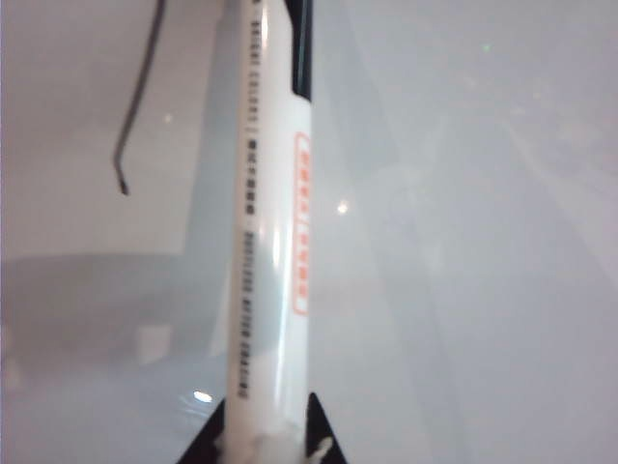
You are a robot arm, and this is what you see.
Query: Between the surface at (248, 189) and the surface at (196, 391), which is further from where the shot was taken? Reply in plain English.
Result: the surface at (196, 391)
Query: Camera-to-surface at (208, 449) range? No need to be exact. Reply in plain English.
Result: I'd estimate 8 centimeters.
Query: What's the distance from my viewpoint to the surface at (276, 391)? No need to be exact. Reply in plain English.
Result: That's 8 centimeters.
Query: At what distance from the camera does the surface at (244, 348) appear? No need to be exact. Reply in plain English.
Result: It's about 8 centimeters away.
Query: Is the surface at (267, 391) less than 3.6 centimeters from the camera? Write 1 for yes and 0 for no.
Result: 0
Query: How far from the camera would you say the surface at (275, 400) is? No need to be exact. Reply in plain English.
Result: Maybe 8 centimeters.
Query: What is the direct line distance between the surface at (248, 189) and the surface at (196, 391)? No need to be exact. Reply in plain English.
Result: That's roughly 17 centimeters.
